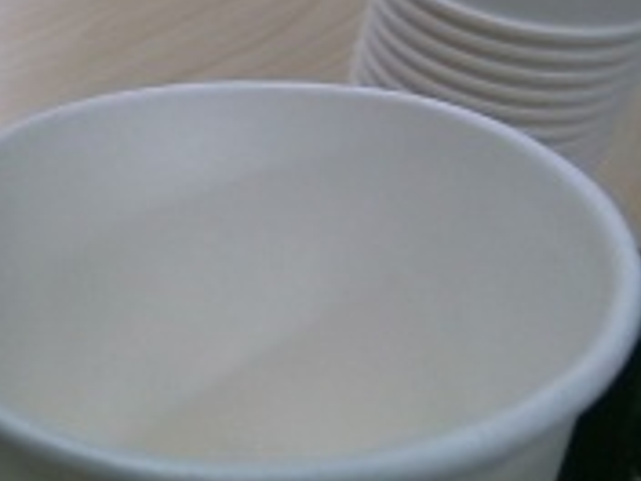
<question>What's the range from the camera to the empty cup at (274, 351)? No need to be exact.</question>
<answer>11 centimeters or so.</answer>
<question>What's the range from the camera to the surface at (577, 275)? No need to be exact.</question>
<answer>8 centimeters or so.</answer>
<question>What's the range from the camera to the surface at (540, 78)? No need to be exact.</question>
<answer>19 centimeters or so.</answer>
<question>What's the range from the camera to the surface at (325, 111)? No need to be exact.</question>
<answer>10 centimeters or so.</answer>
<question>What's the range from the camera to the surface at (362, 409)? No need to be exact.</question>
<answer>10 centimeters or so.</answer>
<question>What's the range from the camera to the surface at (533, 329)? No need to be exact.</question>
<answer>9 centimeters or so.</answer>
